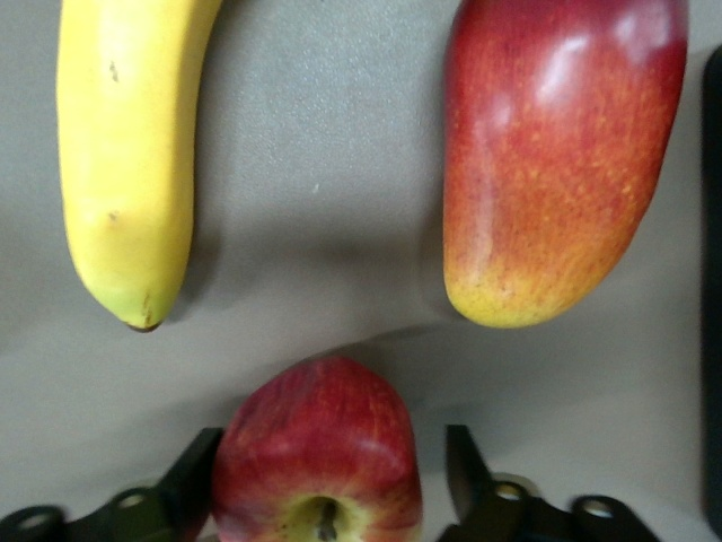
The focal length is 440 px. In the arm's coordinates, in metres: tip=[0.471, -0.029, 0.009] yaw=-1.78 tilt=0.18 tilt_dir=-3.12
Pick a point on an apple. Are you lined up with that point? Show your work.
Apple: at (319, 453)
Going straight down, the gripper lands at: (337, 441)
Offset right in the picture ≈ -0.004 m
Offset up in the picture ≈ 0.023 m (measured parallel to the ground, though from here the point appears below the landing spot)
Picture right, in the arm's axes = (cos(yaw), sin(yaw)) = (cos(-1.78), sin(-1.78)) = (-0.208, -0.978)
Picture up, in the arm's axes = (-sin(yaw), cos(yaw)) = (0.978, -0.208)
Move = offset right × picture right + offset up × picture up = -0.004 × (-0.208, -0.978) + 0.023 × (0.978, -0.208) = (0.023, -0.001) m
New position = tip + move = (0.471, -0.029) + (0.023, -0.001) = (0.494, -0.030) m
Length of the move = √(0.023² + (-0.001)²) = 0.023 m
Lined up (within 0.02 m)? 0.023 ≥ 0.02, so no
